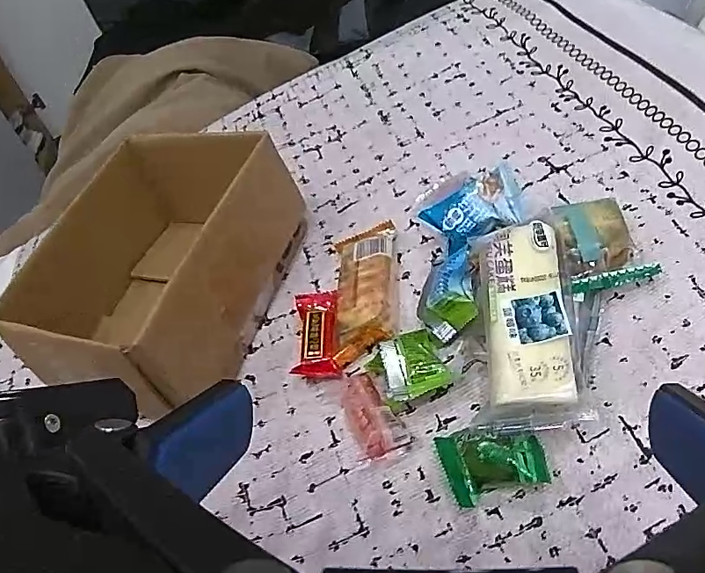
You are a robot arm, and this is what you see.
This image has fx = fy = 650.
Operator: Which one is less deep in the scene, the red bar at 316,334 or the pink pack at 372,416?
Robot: pink pack
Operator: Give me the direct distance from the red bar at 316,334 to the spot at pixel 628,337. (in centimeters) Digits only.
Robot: 19.5
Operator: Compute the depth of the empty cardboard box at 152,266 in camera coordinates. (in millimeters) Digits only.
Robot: 539
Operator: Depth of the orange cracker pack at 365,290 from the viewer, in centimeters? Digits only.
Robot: 41.8
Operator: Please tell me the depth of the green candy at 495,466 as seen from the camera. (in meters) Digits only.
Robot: 0.307
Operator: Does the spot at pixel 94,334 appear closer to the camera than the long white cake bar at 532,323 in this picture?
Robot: No.
